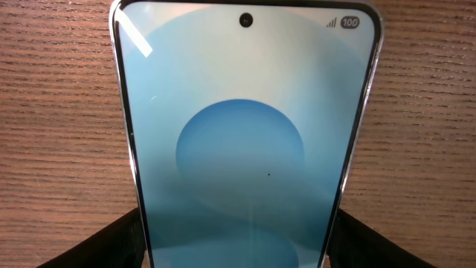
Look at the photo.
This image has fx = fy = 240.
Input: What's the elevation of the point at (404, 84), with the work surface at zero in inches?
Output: Its height is 0.0 in.
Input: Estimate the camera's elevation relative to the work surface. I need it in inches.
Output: The camera is at 3.1 in.
